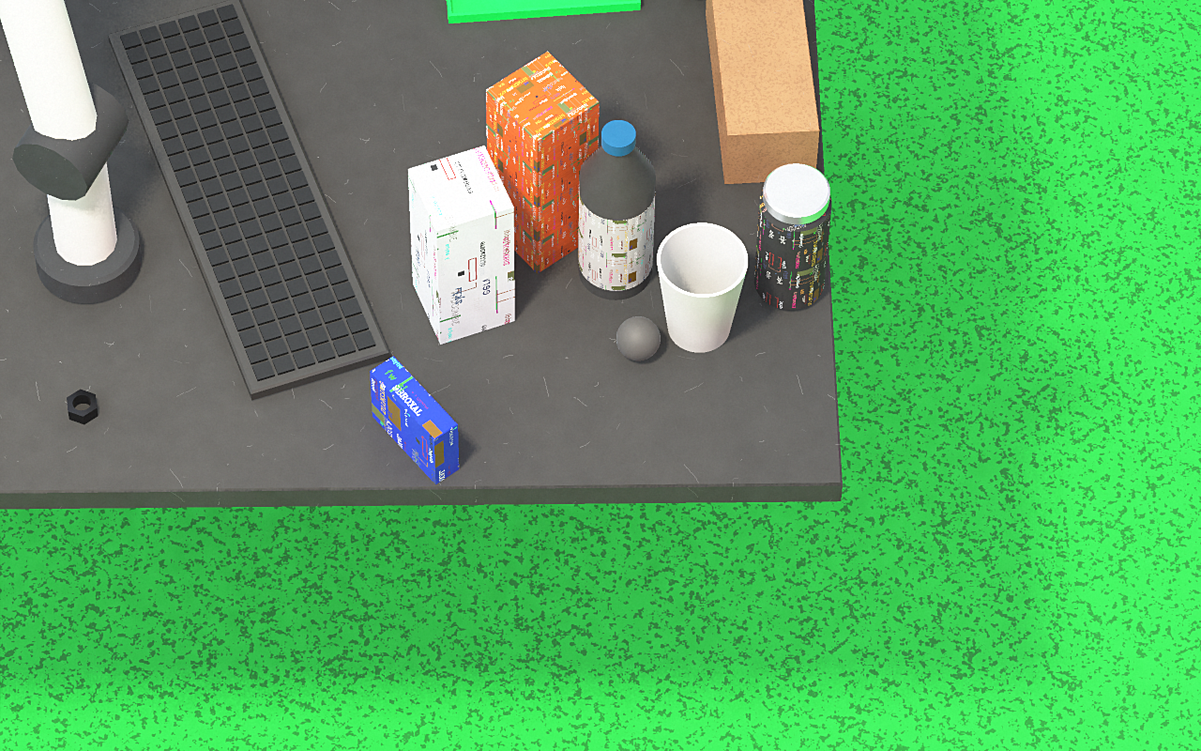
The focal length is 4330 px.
### Can you tell how far the box at (541, 154) is from the camera?
From the viewpoint of this photo, the box at (541, 154) is 3.80 m away.

### Camera-to-cup at (701, 283) range?
The distance between the lens and the cup at (701, 283) is 3.90 m.

### Determine whether the point at (734, 241) is located at a distance greater than 8 m from the camera.
No.

